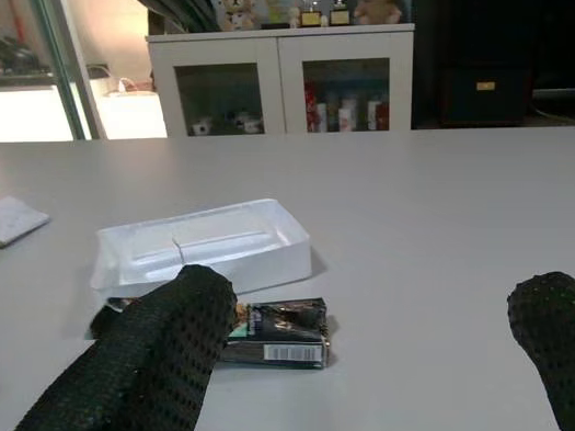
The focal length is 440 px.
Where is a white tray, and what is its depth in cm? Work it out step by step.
Location: (199, 252)
Edges: (93, 276), (308, 235)
Size in pixels = √((308 − 93)² + (276 − 235)²) = 219 px
True size ≈ 14.5 cm
Distance = focal length × true size / size in pixels = 440 × 14.5 / 219 = 29.1 cm
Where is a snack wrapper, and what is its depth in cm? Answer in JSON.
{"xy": [275, 331], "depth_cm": 23.9}
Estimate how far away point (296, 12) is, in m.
1.215
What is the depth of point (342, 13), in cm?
121.8
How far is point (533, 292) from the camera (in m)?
0.096
